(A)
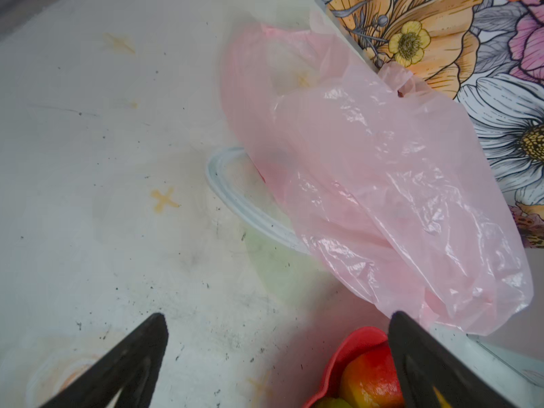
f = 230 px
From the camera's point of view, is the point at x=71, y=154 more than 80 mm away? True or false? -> true
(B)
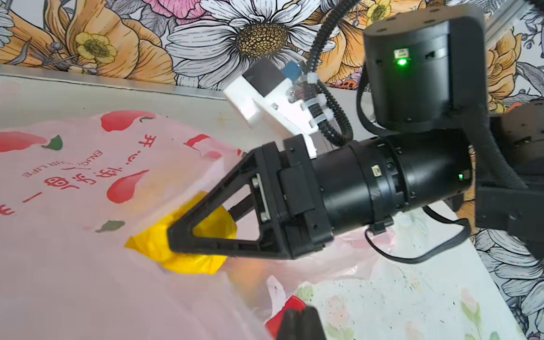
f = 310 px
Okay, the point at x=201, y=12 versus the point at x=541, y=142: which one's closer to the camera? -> the point at x=541, y=142
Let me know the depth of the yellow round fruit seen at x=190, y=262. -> roughly 216 mm
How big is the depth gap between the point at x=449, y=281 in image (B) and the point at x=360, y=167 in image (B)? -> roughly 440 mm
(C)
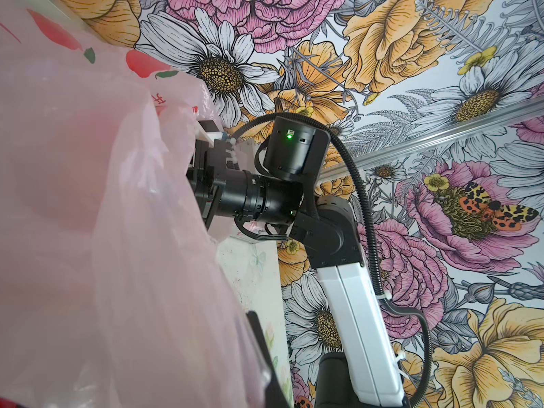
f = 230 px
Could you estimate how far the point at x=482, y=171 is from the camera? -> roughly 773 mm
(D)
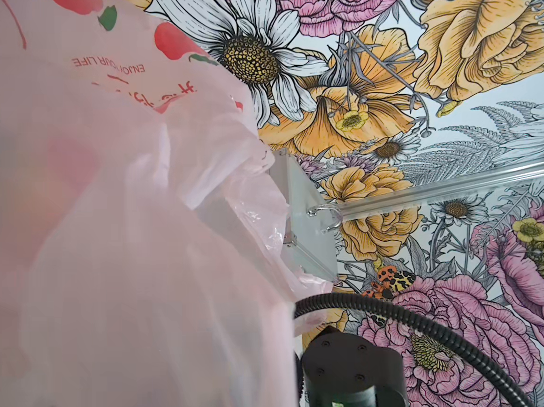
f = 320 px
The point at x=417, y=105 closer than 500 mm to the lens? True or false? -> false
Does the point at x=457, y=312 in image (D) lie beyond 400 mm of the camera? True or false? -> true
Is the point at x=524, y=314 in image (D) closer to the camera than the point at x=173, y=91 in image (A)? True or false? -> false
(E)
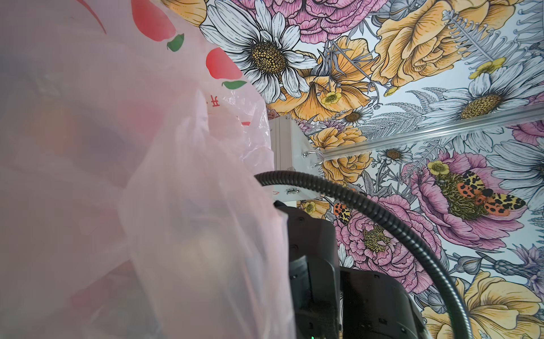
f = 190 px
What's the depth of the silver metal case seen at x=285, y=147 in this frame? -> roughly 474 mm
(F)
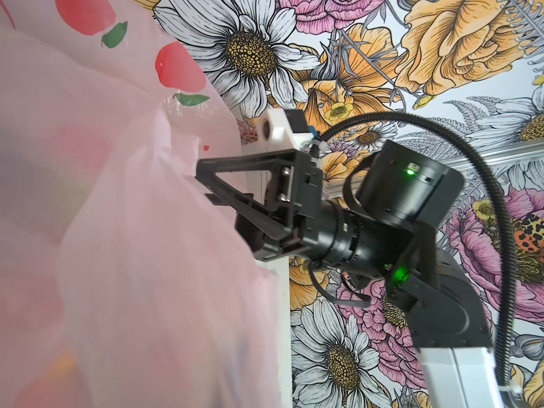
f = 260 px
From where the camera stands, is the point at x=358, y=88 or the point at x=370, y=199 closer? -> the point at x=370, y=199
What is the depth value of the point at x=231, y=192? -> roughly 221 mm
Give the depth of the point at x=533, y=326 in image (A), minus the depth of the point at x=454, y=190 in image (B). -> 113 mm
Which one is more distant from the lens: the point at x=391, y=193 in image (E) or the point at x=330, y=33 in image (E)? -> the point at x=391, y=193 in image (E)
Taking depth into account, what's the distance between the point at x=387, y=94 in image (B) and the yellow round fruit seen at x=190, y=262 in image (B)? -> roughly 165 mm
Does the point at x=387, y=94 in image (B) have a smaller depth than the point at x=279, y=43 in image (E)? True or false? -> true
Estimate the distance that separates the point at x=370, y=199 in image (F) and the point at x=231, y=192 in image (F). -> roughly 137 mm
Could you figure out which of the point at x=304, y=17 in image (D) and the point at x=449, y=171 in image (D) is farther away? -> the point at x=449, y=171 in image (D)
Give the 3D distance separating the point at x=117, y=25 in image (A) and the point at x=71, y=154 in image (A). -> roughly 117 mm
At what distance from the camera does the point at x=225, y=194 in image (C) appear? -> roughly 262 mm
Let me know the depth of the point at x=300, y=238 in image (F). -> roughly 210 mm
